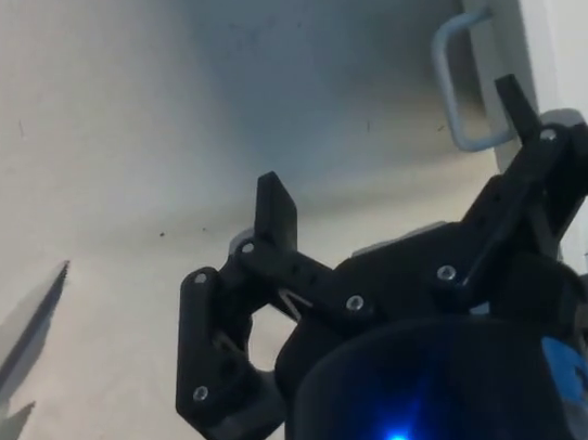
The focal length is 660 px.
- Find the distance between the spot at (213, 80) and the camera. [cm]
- 48.1 cm
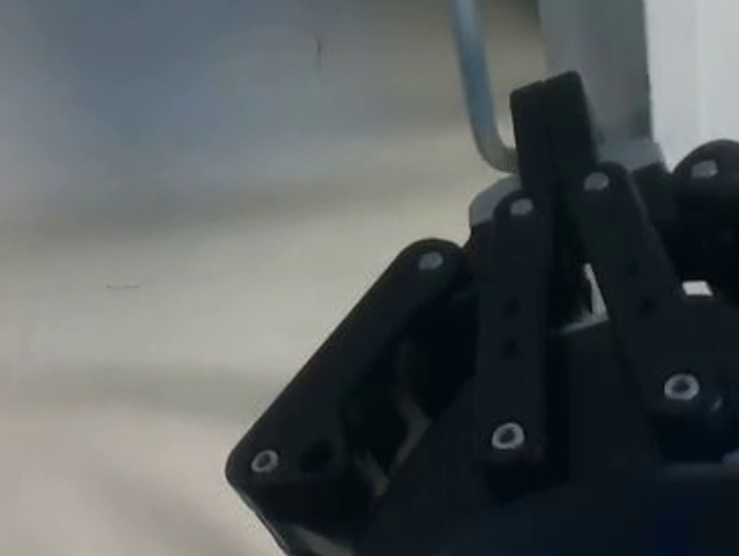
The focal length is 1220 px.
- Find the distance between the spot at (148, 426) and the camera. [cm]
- 54.5 cm
